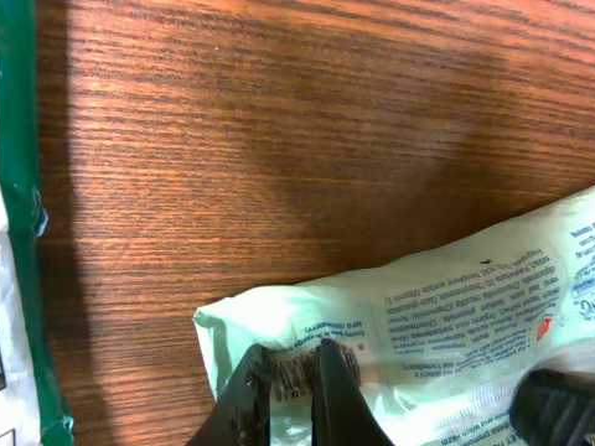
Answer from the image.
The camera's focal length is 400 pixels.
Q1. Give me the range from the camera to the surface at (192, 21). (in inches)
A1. 2.9 inches

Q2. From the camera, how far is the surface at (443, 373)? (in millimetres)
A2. 96 millimetres

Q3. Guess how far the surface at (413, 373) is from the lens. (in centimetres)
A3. 9.5 centimetres

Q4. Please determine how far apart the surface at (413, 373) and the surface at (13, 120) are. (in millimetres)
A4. 95 millimetres

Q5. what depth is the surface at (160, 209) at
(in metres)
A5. 0.084 metres

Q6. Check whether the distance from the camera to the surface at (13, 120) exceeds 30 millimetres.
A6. yes

